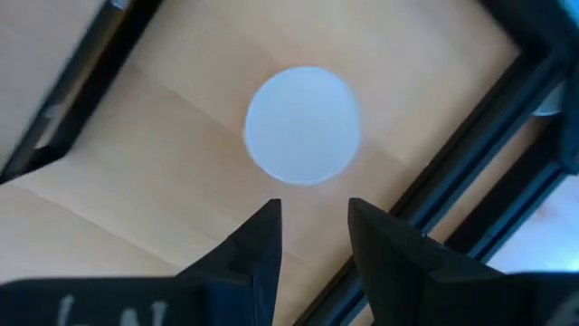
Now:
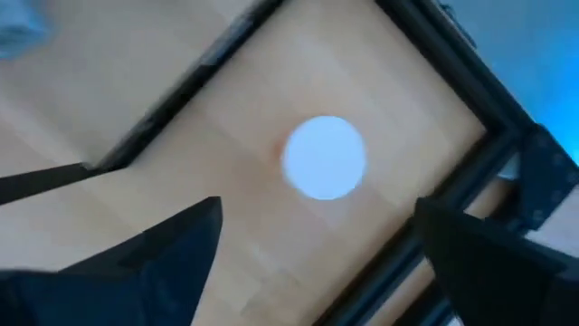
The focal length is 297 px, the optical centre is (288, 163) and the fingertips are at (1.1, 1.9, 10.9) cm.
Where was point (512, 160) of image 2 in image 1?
[555, 92]
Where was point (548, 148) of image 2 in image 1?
out of view
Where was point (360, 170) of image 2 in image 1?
[354, 138]
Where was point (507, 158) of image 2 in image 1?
[547, 91]
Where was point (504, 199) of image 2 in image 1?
[537, 137]
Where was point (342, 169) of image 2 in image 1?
[327, 145]
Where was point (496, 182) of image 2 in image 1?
[530, 122]
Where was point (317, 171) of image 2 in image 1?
[292, 152]
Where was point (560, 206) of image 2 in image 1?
out of view
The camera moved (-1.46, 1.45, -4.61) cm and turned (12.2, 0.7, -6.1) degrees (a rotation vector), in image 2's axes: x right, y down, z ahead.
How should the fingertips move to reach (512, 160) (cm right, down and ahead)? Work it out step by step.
Same point in image 1: (555, 92)
Lens distortion: small
Corrected for the turn = (555, 92) rotated by (-12.2, -0.7, 6.1) degrees = (547, 184)
Disparity in x = 547 - 512 = 35 px
Pixels from centre = 547 - 288 = 259 px
Depth = (focal length * move right - pixels from centre * move ahead) / disparity = (297 * (-1.46) - 259 * (-4.61)) / 35 = (-433.62 - (-1193.99)) / 35 = 760.37 / 35 = 21.7 cm
Right of the camera ~ 16.7 cm
Down from the camera ~ -0.2 cm
Offset = (right, down, depth) - fingertips = (16.7, -0.2, 21.7) - (1.1, 1.9, 10.9) = (15.6, -2.1, 10.8) cm
Between the fingers? no
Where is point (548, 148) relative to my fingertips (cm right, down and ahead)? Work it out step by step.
Same point in image 1: out of view, so can't triangulate
Depth ~ 22.3 cm
Right of the camera ~ 19.9 cm
Down from the camera ~ -1.1 cm
Offset = (right, down, depth) - fingertips = (19.9, -1.1, 22.3) - (1.1, 1.9, 10.9) = (18.8, -3.0, 11.4) cm
Between the fingers? no
